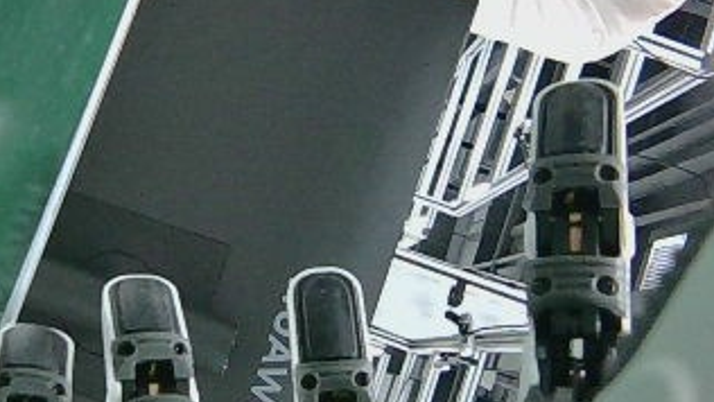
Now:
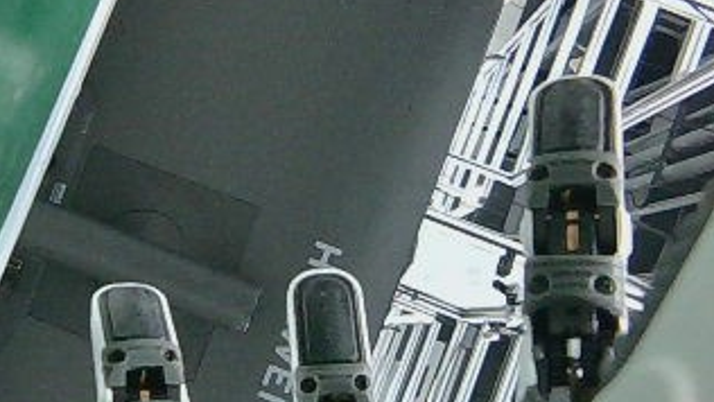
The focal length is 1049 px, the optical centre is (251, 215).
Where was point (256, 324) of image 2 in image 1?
[232, 363]
